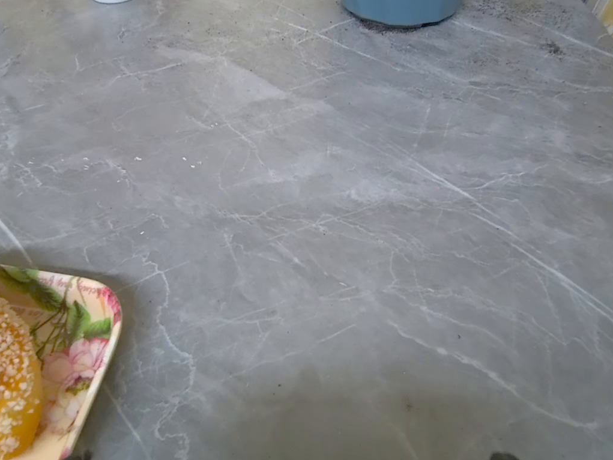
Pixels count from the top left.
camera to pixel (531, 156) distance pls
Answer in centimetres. 26.6cm
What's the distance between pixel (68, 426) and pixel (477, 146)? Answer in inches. 10.5in
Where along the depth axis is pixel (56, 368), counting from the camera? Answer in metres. 0.169m
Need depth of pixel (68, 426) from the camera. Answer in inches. 6.1in
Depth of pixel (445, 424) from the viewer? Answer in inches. 6.4in
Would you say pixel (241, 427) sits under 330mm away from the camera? yes
